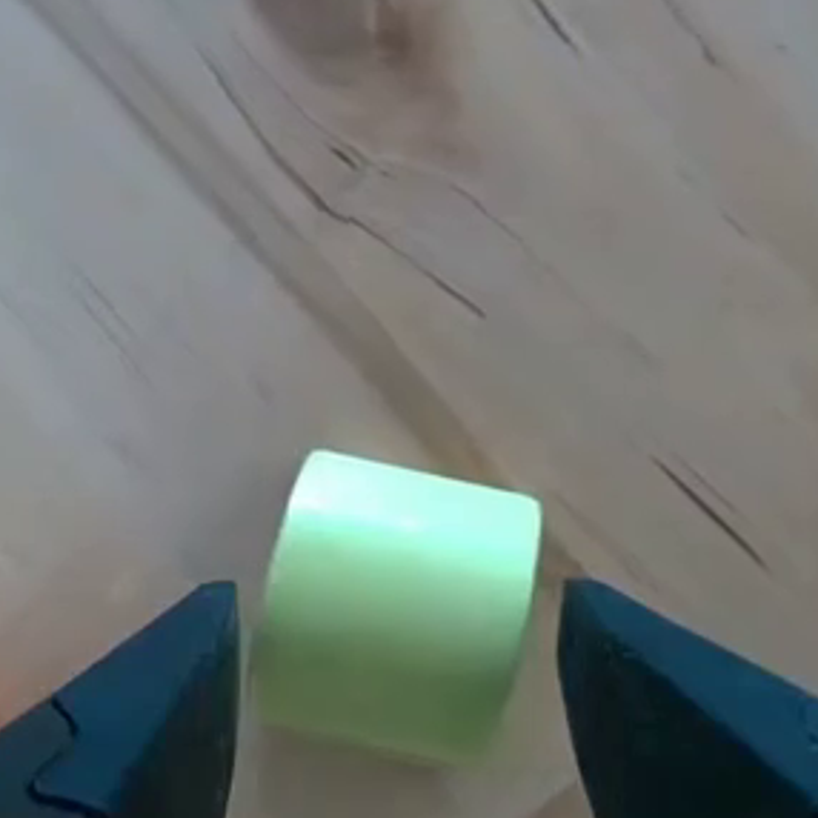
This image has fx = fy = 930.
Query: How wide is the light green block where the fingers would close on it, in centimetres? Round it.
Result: about 3 cm
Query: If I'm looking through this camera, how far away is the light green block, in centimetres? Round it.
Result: about 11 cm
